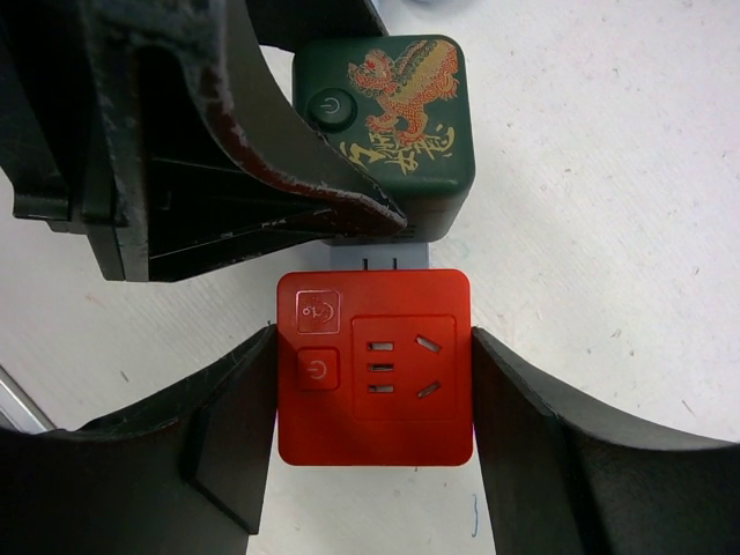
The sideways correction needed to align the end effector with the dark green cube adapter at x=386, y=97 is 0.4 centimeters to the right.
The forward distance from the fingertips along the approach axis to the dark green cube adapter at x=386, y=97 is 5.0 centimeters.
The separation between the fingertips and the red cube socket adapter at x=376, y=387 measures 2.1 centimeters.
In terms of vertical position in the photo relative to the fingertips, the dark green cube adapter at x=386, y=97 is further up.
